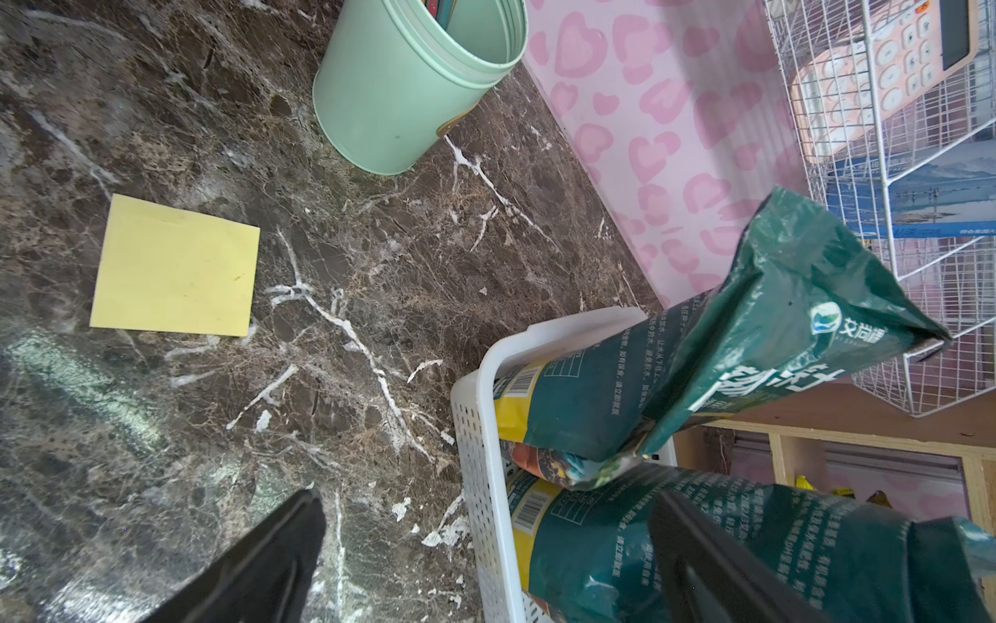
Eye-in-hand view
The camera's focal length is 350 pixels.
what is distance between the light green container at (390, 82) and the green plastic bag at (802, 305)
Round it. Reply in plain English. It comes to 0.26 meters.
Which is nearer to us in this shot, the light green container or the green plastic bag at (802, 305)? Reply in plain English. the green plastic bag
